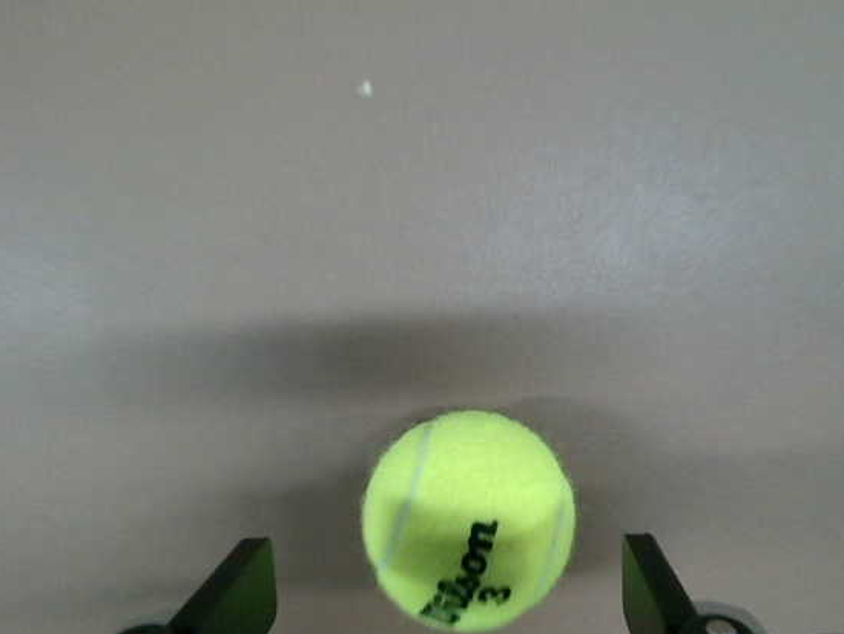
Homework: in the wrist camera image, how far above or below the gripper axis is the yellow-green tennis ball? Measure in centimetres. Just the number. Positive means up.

+0.9

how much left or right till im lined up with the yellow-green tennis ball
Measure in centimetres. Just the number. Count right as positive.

+0.5

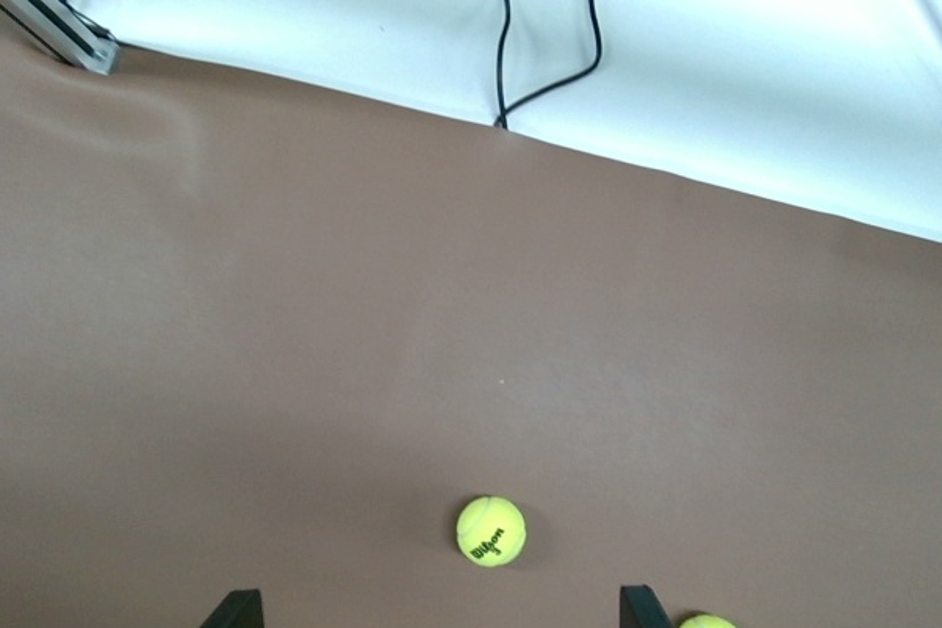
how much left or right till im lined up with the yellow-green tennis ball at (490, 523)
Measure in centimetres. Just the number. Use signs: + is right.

+2.3

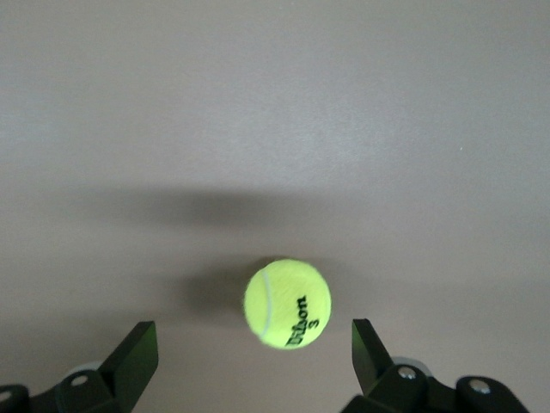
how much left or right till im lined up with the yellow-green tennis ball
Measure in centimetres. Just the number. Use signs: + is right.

+1.9

